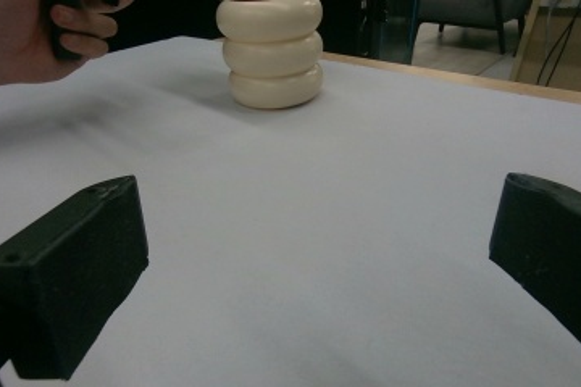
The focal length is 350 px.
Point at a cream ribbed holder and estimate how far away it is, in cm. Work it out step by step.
Pixel: (273, 54)
Edge pixels: (223, 54), (320, 54)
Span in pixels = 320 - 223 = 97 px
Actual span ≈ 9.5 cm
Depth = focal length × actual span / span in pixels = 350 × 9.5 / 97 = 34.3 cm
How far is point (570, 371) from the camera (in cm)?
13.2
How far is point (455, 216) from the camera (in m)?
0.21
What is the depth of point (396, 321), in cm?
15.4
